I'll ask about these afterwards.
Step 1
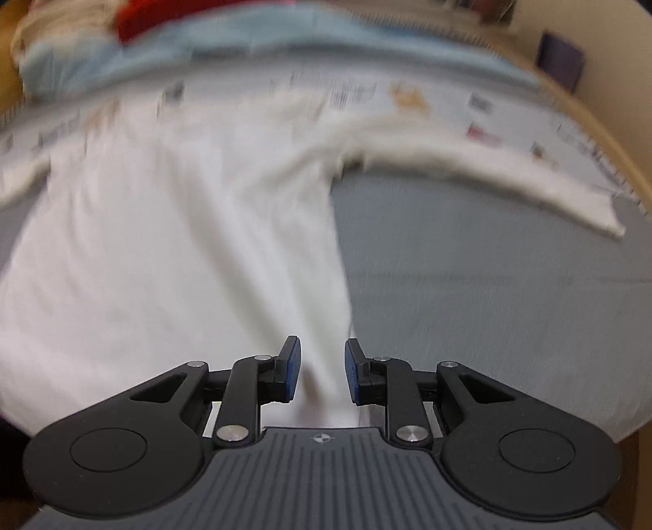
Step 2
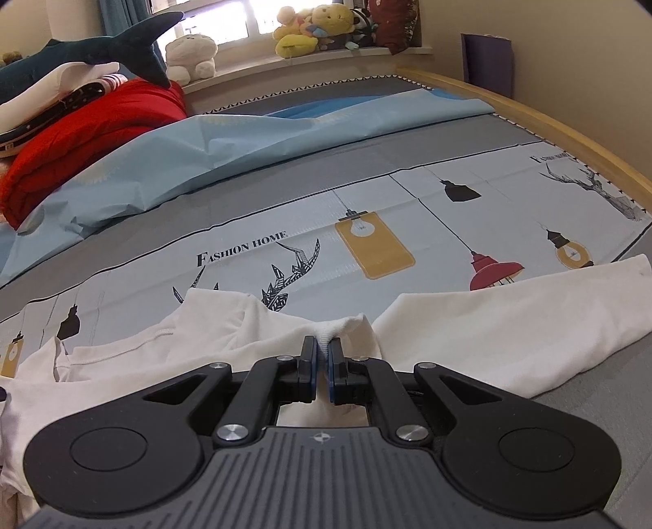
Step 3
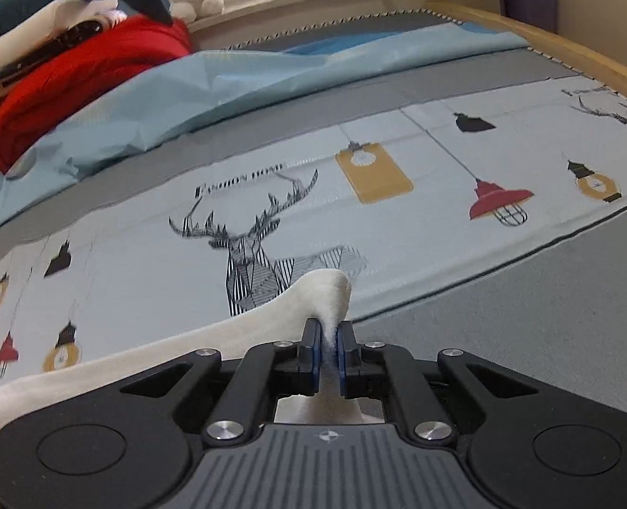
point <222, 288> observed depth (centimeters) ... 31.8
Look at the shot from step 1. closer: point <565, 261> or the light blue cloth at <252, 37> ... point <565, 261>
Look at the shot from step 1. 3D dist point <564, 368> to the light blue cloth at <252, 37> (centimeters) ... 91.3
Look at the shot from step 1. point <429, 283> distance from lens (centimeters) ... 25.4
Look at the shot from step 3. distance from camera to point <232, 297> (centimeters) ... 30.8
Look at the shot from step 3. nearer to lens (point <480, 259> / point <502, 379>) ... point <502, 379>
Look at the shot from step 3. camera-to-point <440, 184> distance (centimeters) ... 35.2
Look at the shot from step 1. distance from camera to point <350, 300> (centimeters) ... 24.1
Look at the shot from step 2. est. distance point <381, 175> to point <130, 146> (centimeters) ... 51.1
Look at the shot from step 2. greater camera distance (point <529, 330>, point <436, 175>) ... point <436, 175>
